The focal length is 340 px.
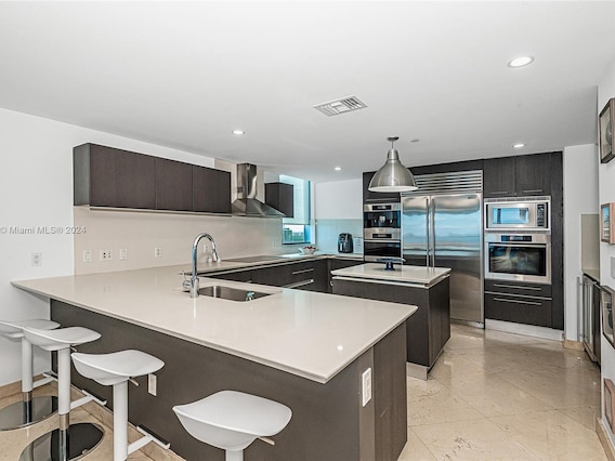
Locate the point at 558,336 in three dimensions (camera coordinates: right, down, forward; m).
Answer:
(2.99, 1.26, 4.21)

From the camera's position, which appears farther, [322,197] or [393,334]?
[322,197]

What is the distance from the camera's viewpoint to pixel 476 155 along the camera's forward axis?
444 centimetres

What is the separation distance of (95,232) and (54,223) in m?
0.36

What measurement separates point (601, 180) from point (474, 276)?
2611 millimetres

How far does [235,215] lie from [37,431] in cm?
296

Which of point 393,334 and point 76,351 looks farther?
point 76,351

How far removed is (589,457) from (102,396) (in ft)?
10.3

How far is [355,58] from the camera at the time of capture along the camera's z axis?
6.20 feet

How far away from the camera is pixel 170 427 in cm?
191

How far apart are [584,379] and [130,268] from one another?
14.4 feet

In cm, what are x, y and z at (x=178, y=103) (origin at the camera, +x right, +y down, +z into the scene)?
(-96, -95, 250)

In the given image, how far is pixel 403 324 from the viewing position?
1.98m

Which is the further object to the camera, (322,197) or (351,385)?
(322,197)

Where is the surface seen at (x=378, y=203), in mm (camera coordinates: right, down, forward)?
(1117, -422, 5475)

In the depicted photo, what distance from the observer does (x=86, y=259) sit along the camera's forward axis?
310 cm

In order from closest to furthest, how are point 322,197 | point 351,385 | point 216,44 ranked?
point 351,385
point 216,44
point 322,197

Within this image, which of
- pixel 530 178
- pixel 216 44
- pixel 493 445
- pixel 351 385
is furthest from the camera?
pixel 530 178

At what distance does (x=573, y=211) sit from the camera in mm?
4058

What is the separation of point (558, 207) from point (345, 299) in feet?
11.7

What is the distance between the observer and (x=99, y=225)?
3.23 m

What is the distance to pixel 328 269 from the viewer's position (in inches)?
219

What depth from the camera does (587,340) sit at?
12.0 ft
